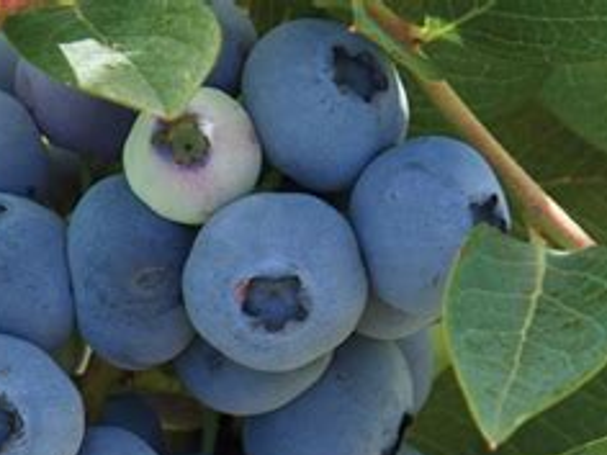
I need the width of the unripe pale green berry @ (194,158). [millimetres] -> 11 millimetres
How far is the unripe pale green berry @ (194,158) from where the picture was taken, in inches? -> 10.4 inches
